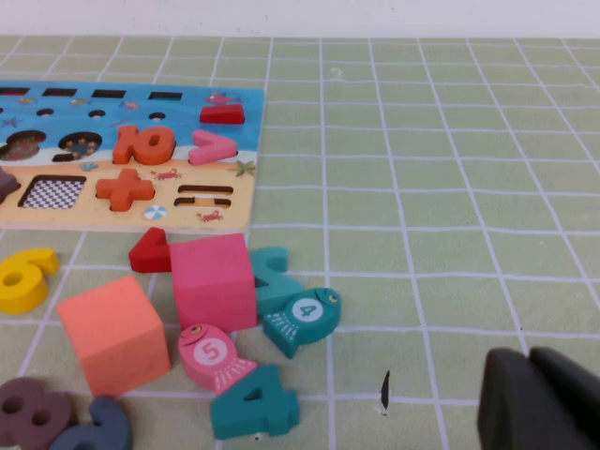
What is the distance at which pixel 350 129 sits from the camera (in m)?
0.35

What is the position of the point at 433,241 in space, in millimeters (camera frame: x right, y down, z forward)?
(69, 5, 277)

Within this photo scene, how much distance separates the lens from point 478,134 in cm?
35.6

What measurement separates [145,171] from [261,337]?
13.5 cm

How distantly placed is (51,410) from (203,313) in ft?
0.20

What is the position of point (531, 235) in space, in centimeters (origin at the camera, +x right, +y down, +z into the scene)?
(11.9, 0.2, 28.4)

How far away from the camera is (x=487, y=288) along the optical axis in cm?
25.4

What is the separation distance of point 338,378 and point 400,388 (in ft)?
0.08

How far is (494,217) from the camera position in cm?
29.4

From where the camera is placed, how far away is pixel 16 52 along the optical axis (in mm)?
419

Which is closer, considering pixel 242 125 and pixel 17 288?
pixel 17 288

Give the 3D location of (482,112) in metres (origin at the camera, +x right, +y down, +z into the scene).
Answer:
(0.126, -0.079, 0.378)

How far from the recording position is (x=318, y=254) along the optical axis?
267 millimetres

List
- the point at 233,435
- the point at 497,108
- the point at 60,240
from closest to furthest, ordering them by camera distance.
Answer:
1. the point at 233,435
2. the point at 60,240
3. the point at 497,108

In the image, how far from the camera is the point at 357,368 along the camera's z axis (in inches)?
8.57

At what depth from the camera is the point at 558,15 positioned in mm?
473

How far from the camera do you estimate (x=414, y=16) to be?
0.47 m

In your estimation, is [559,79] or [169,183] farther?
[559,79]

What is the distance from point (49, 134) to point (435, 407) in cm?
26.9

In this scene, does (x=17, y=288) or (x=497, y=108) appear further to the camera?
(x=497, y=108)

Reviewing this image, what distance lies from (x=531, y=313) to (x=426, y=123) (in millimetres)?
161

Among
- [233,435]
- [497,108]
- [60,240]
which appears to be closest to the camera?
[233,435]

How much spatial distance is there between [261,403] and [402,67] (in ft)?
1.02
